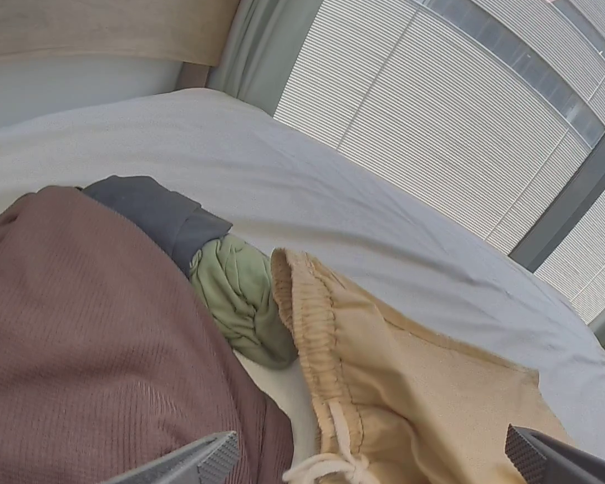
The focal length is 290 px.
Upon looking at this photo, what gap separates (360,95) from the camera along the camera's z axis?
1091 mm

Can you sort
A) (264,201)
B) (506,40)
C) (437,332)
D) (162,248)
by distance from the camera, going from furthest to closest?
(506,40)
(264,201)
(437,332)
(162,248)

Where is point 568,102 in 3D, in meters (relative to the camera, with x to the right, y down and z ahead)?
(1.126, -0.694, 0.892)

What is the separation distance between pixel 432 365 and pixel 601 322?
68.83 inches

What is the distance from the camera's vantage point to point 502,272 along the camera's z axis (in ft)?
2.627

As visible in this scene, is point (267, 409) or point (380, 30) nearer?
point (267, 409)

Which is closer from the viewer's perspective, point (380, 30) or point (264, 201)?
point (264, 201)

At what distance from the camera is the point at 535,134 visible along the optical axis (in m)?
0.995

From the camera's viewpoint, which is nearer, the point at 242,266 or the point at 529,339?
the point at 242,266

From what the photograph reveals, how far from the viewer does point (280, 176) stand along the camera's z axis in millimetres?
580

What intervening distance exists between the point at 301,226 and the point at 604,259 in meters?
1.734

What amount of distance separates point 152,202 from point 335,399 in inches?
8.96

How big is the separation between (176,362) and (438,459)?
17.4 cm

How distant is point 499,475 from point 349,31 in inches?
51.60

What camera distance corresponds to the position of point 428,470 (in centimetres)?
13.2

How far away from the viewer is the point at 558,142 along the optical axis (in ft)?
3.214

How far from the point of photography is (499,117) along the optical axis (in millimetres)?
1006

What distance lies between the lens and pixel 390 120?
3.646 ft

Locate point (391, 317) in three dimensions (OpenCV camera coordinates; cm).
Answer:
(10.1, 8.7, 31.2)

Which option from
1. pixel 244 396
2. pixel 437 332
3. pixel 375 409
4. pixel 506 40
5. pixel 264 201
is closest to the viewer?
pixel 375 409

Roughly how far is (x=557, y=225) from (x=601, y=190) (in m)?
0.286

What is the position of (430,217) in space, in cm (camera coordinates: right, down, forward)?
(42.2, -9.2, 90.7)

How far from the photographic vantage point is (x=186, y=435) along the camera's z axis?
12.9 centimetres
